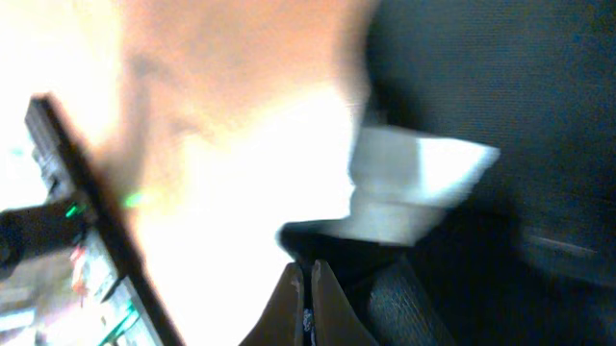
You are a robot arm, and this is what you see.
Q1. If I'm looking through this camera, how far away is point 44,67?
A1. 44.4 cm.

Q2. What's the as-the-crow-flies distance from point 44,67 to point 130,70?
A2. 21.6 cm.

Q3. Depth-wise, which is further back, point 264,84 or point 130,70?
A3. Point 130,70.

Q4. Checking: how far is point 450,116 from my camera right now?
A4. 16.8 cm.

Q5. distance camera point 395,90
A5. 18.4 cm.

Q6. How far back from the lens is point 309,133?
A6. 23.0 cm.

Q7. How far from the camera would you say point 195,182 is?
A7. 29.9 cm.

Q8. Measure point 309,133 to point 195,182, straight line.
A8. 13.3 cm.

